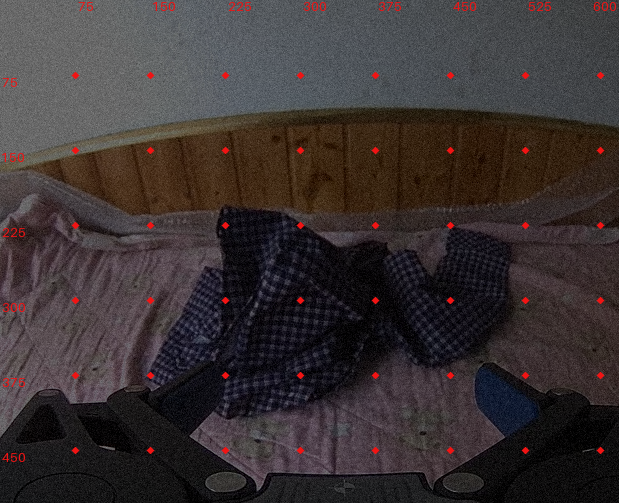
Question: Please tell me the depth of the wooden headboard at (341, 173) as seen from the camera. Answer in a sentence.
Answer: I'd estimate 57.3 centimeters.

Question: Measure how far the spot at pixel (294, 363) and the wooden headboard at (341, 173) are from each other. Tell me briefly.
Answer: Roughly 28.5 centimeters in a straight line.

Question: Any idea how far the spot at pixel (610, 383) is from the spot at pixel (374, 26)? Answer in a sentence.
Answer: It comes to 55.2 centimeters.

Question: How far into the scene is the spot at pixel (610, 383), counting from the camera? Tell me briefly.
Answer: About 37.8 centimeters from the camera.

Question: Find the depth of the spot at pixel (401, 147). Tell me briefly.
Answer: Looks like 54.7 centimeters.

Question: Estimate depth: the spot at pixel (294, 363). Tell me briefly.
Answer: Depth: 42.3 centimeters.

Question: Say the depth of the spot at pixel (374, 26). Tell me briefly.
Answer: Close to 46.7 centimeters.

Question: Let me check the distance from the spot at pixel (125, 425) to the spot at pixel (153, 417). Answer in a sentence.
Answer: I get 0.7 centimeters.

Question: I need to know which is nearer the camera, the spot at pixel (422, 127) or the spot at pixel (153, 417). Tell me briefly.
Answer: Looks like the spot at pixel (153, 417).

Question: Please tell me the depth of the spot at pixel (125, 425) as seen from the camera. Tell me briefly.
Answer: Looks like 7.5 centimeters.

